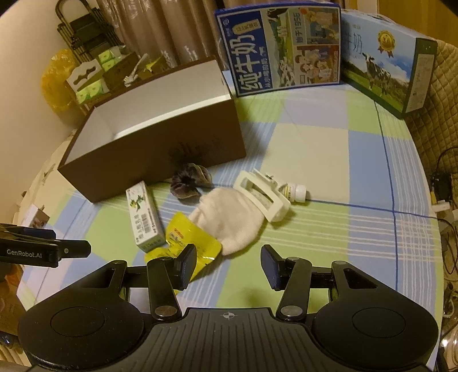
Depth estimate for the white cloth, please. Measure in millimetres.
I'd say 257 mm.
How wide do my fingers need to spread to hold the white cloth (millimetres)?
My estimate is 80 mm.
